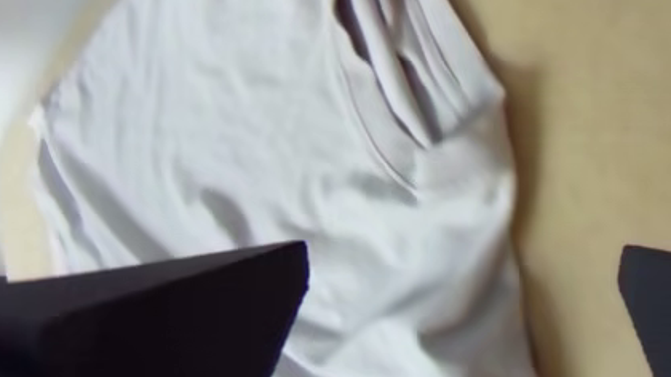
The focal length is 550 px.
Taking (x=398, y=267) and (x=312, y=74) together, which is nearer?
(x=398, y=267)

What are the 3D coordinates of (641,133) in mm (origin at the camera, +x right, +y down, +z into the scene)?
(133, -22, 213)

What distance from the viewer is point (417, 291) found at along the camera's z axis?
284mm

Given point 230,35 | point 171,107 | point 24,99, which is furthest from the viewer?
point 24,99

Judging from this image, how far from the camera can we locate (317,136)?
335 mm

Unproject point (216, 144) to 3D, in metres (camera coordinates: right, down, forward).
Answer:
(-0.089, -0.031, 0.402)

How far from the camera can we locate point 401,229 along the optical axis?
0.29 m

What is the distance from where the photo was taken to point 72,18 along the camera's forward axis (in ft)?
2.08

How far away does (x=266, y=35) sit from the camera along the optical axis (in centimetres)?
37.0

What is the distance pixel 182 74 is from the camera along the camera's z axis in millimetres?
438

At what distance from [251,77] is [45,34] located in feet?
1.45

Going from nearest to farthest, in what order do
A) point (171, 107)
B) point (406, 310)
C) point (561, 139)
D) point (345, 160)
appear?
1. point (561, 139)
2. point (406, 310)
3. point (345, 160)
4. point (171, 107)

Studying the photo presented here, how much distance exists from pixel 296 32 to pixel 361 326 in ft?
0.62

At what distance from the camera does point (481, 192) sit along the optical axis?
10.26 inches

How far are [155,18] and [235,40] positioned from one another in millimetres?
136

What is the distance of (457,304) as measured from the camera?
0.27 meters

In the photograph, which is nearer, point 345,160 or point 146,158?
point 345,160

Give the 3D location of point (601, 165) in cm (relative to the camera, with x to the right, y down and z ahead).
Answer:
(11.8, -0.9, 22.5)

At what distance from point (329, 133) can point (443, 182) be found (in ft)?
0.28

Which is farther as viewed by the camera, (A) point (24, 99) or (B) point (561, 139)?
(A) point (24, 99)

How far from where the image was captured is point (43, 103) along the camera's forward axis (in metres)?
0.66

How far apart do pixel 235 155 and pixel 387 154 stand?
0.432 feet

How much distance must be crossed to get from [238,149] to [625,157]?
25.7 centimetres
